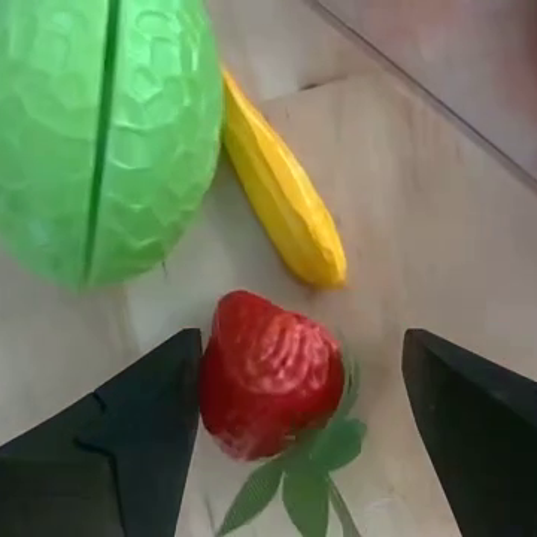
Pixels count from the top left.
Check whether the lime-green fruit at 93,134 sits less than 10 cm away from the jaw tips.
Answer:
yep
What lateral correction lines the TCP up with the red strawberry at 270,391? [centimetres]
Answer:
left: 1.0 cm
